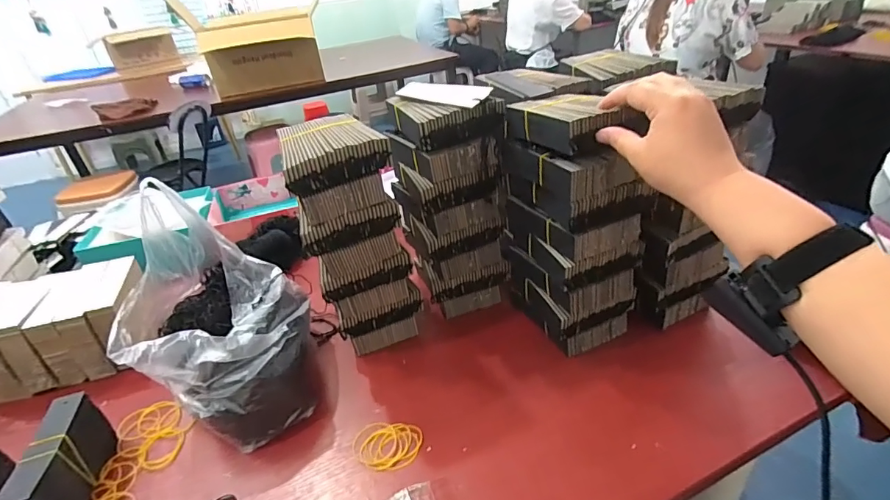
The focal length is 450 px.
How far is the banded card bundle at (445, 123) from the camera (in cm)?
55.7
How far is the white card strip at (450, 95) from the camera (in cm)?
54.7
